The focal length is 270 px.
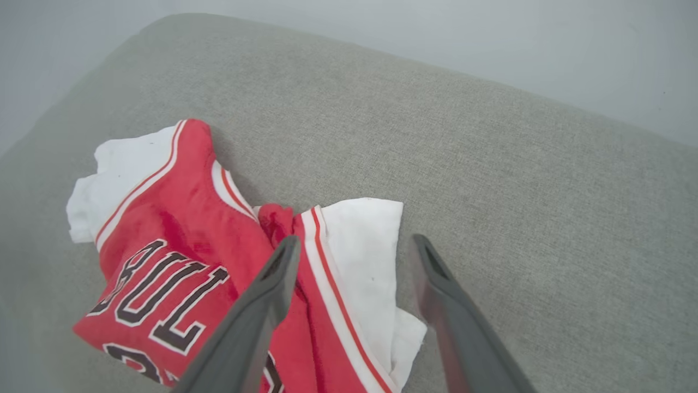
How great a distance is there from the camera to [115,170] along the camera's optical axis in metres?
0.281

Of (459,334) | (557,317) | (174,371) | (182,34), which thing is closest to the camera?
(459,334)

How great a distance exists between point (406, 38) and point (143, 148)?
418mm

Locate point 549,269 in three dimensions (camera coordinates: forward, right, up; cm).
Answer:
(20.1, 15.4, -5.6)

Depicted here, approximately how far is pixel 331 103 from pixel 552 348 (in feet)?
0.954

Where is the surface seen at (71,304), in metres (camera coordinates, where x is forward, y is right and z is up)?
(0.256, -0.276, -0.109)

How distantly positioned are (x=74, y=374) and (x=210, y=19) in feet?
1.657

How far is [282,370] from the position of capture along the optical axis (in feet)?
0.525

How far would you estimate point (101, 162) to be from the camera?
29.8 centimetres

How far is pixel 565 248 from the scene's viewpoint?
8.15 inches

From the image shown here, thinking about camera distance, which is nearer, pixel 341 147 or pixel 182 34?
pixel 341 147

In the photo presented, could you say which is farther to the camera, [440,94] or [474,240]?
[440,94]

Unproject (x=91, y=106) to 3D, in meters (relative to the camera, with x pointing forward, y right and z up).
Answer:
(0.374, -0.369, 0.129)

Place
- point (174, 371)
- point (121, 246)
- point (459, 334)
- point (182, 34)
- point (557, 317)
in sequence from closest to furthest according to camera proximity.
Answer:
point (459, 334) → point (174, 371) → point (557, 317) → point (121, 246) → point (182, 34)

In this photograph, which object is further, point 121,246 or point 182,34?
point 182,34

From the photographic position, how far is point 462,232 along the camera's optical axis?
0.220m

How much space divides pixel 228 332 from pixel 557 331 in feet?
0.722

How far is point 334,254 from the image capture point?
0.696ft

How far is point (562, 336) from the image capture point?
0.181m

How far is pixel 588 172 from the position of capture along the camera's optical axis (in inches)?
9.38

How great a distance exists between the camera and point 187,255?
204 millimetres

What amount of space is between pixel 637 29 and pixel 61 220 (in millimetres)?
704

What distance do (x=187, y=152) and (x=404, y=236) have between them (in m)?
0.216
